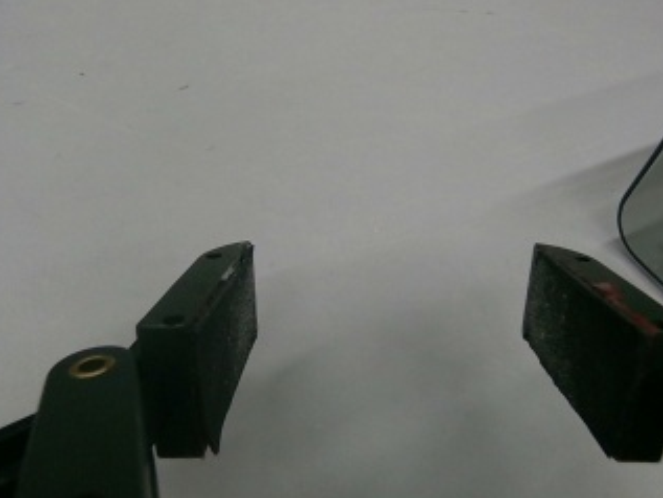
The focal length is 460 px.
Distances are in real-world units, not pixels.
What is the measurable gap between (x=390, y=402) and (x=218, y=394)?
53 mm

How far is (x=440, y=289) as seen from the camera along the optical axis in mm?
132

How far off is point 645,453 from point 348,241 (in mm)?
93

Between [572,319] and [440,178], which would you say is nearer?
[572,319]

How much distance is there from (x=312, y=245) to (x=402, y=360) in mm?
45

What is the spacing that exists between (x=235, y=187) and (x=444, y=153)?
7.7 cm

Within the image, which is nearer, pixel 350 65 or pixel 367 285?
pixel 367 285

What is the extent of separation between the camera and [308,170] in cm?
16.1

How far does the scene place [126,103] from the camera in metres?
0.182

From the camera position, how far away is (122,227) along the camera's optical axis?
0.145 m

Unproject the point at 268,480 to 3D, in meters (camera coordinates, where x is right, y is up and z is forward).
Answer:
(-0.014, -0.052, 0.102)

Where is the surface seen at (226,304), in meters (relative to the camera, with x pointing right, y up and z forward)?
(-0.018, -0.010, 0.081)

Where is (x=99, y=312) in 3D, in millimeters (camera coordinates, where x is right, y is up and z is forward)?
(-64, -18, 126)

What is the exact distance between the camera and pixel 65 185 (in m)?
0.155

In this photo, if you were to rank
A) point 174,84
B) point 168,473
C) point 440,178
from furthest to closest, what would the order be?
point 174,84 > point 440,178 > point 168,473

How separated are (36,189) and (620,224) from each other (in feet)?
0.623

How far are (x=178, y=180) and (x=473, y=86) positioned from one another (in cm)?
12.9

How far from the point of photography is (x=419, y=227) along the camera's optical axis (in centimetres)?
14.7

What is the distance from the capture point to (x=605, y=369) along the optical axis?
0.072 metres

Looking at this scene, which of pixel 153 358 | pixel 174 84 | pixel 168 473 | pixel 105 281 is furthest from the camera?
pixel 174 84

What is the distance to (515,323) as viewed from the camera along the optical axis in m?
0.126

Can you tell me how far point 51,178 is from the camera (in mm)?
157

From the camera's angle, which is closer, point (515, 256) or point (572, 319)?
point (572, 319)
